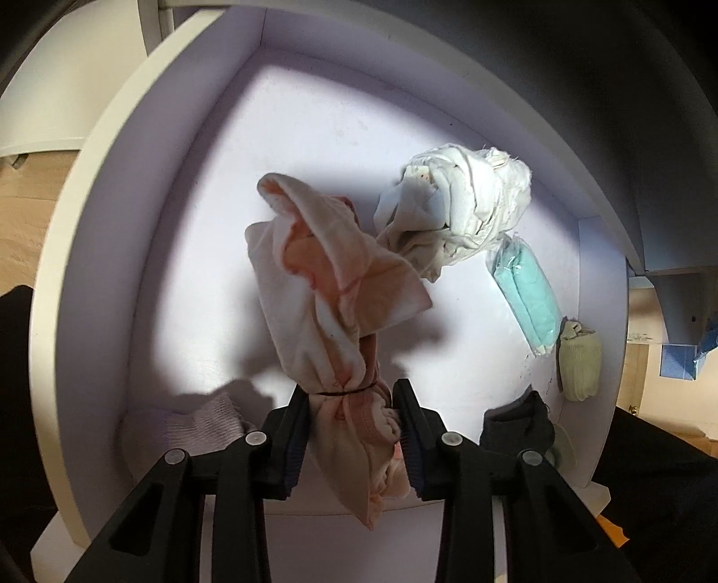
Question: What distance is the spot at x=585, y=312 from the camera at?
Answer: 24.4 centimeters.

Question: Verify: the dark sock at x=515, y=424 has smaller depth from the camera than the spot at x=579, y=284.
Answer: Yes.

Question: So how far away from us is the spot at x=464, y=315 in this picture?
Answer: 20.1 centimeters.

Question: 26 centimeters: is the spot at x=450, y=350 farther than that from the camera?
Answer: No.

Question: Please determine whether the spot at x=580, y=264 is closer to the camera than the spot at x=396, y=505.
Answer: No.

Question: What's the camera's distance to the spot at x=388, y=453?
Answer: 9.0 centimeters.

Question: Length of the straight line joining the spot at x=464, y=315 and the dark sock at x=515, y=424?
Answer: 12.1 centimeters.

